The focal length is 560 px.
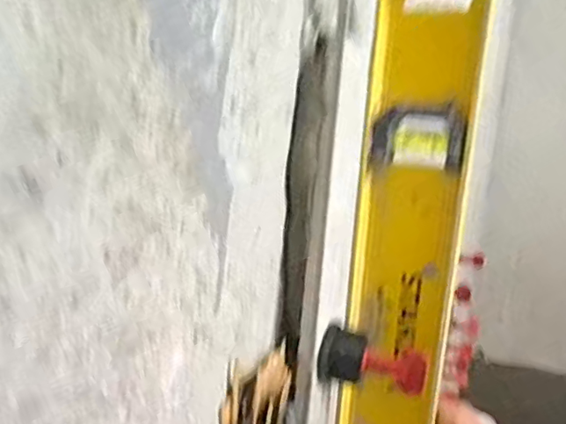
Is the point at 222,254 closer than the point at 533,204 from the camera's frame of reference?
Yes

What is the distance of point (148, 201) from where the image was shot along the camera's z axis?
0.543 feet

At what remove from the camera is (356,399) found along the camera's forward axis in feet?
1.04

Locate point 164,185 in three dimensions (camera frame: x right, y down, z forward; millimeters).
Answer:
(-36, -8, 172)

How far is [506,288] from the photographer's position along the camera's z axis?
5.815 ft

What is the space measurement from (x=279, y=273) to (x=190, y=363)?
0.240 feet

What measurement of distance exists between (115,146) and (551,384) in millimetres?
1818

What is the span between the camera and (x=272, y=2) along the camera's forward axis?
223mm

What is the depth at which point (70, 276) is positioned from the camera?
14.0 cm

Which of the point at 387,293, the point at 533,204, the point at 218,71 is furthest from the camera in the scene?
the point at 533,204

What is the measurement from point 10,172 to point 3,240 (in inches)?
0.57

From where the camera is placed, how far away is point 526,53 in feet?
5.66

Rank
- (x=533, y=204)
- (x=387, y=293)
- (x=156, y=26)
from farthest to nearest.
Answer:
1. (x=533, y=204)
2. (x=387, y=293)
3. (x=156, y=26)

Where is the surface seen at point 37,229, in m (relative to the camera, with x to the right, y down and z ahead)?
(-0.056, 0.004, 0.128)

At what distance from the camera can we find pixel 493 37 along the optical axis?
1628 millimetres

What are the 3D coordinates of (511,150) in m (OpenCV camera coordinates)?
(0.749, -0.200, 1.851)

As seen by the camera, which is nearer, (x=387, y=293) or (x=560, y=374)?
(x=387, y=293)

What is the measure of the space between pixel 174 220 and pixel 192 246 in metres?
0.01

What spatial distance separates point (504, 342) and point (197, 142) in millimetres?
1806

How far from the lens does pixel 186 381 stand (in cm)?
19.8

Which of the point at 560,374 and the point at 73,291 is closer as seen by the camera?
the point at 73,291

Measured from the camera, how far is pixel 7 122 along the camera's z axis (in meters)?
0.12

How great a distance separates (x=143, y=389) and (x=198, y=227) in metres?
0.06
